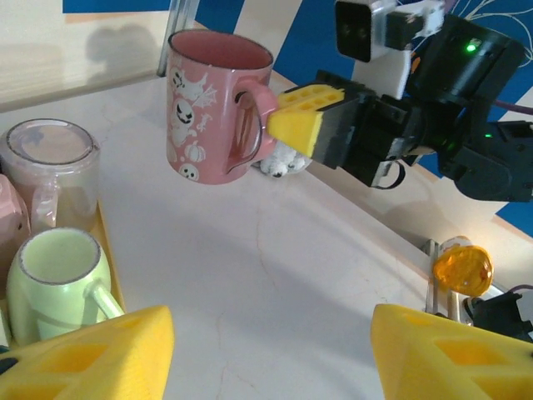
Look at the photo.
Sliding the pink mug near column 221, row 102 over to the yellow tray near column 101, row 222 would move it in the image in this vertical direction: down.
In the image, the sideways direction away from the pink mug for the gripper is right.
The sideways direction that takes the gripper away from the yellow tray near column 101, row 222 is right.
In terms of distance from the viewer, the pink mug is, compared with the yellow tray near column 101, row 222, closer.
